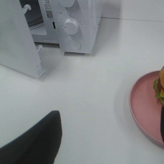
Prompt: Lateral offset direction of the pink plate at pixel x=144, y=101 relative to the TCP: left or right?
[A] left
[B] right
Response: [B] right

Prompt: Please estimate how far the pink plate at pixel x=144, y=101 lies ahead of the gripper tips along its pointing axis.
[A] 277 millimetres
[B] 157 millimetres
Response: [A] 277 millimetres

